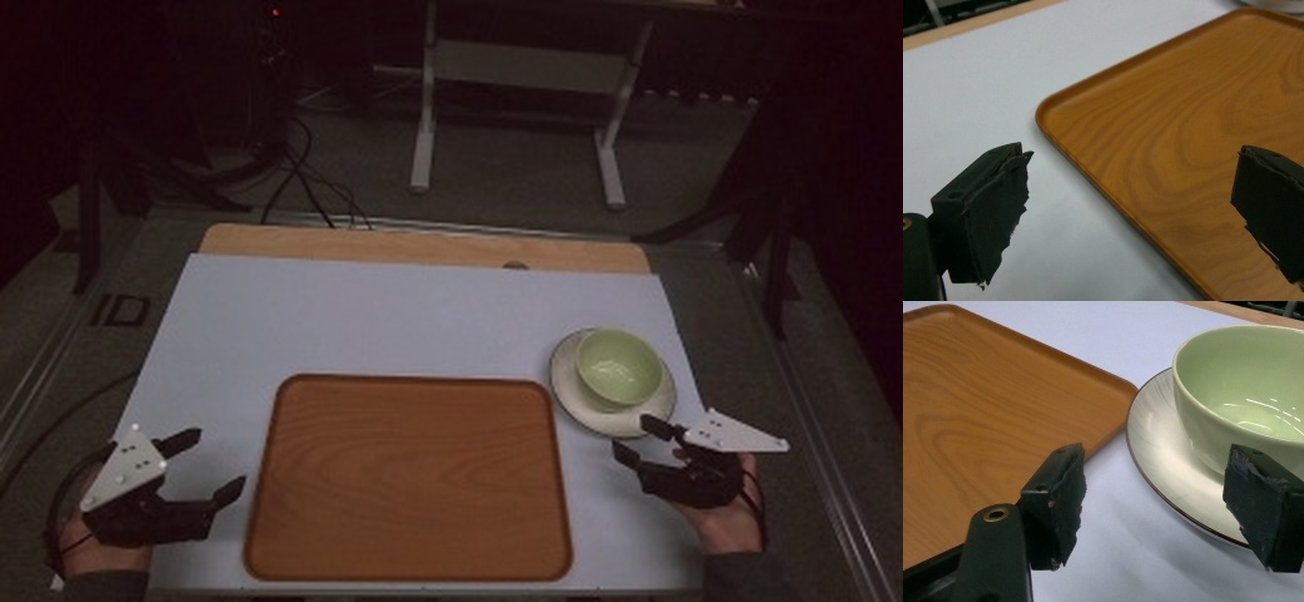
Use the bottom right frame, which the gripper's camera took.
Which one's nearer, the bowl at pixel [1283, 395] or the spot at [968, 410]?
The bowl at pixel [1283, 395]
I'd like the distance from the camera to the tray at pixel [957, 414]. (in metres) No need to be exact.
About 0.25 metres
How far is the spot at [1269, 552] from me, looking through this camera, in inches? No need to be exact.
About 3 inches
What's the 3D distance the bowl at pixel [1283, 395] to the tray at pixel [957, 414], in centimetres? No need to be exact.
About 27 centimetres
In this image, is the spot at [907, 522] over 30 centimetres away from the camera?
Nope
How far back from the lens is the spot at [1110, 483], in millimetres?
About 192 millimetres
